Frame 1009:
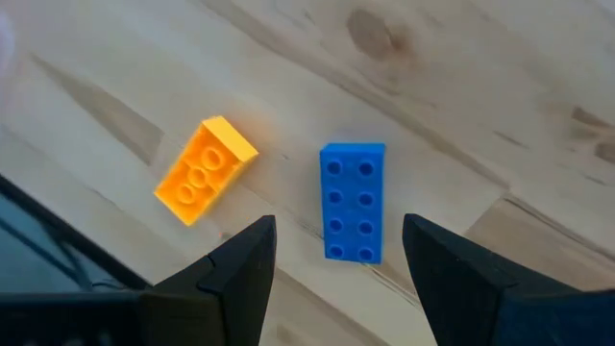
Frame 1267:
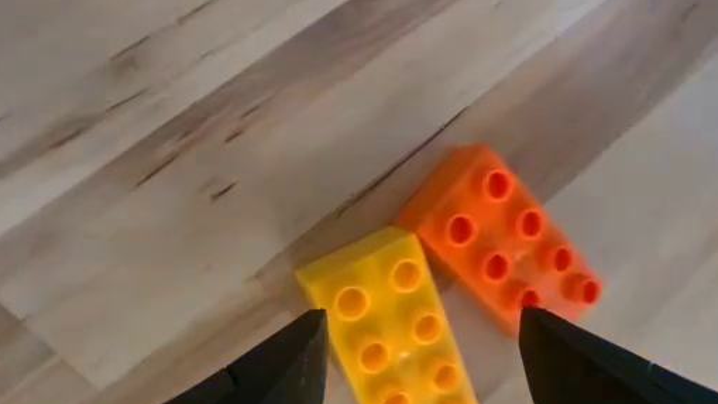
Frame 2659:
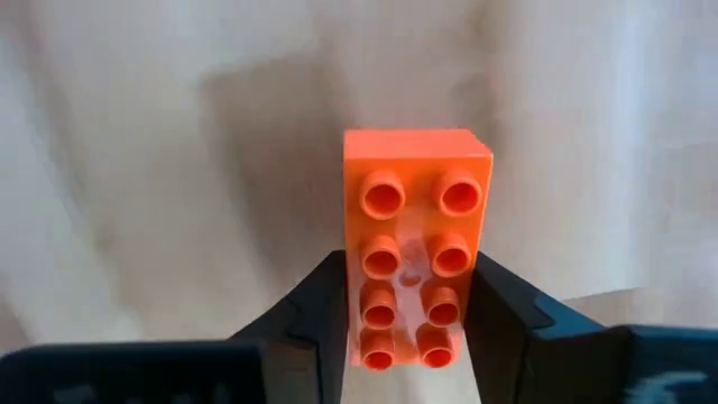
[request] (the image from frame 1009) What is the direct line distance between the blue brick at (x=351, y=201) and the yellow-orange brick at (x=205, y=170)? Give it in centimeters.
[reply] 8.4
